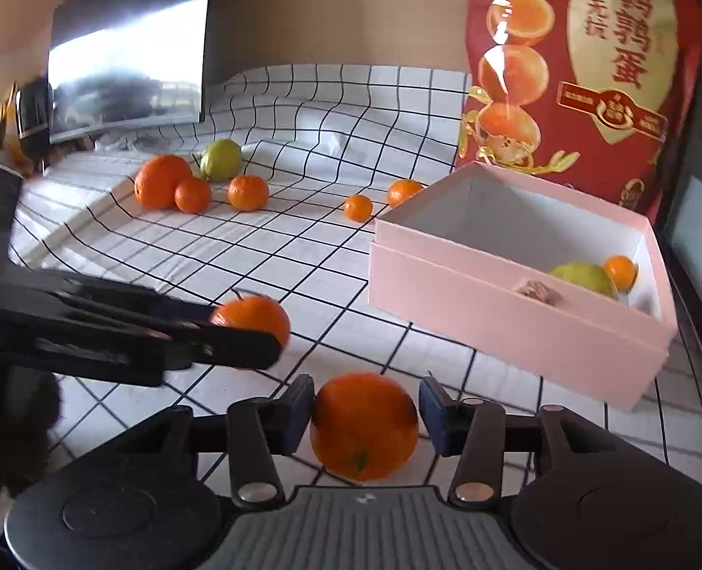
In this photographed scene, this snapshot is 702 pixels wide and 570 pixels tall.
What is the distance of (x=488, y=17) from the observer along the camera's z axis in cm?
30.2

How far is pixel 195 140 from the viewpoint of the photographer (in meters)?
0.609

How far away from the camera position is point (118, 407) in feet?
0.595

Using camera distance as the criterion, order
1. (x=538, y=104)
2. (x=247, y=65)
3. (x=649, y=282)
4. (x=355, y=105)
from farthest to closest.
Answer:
(x=247, y=65)
(x=355, y=105)
(x=538, y=104)
(x=649, y=282)

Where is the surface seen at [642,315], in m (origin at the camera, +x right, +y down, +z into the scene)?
(0.152, 0.014, 0.148)

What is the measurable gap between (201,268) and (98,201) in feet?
0.822

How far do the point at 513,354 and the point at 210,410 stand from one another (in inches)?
7.20

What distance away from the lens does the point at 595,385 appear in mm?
180

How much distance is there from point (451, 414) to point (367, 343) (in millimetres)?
138

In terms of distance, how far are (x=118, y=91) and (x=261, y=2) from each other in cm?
33.2

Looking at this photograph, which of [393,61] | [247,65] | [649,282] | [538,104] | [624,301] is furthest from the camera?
[247,65]

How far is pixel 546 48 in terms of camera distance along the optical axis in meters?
0.271

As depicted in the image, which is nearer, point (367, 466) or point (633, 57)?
point (367, 466)

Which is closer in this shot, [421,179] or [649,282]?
[649,282]

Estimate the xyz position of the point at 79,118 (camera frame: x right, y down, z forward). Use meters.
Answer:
(-0.673, -0.417, 0.651)

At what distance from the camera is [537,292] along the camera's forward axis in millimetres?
182

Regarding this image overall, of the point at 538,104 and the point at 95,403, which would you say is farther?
the point at 538,104

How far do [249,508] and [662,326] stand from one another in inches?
7.99

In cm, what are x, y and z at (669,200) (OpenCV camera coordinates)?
(35.4, -9.9, 28.8)

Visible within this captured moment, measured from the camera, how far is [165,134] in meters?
0.627

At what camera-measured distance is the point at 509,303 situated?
19.6 cm

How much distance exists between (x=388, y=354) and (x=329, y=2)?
523 mm

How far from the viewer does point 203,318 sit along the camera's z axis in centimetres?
19.3
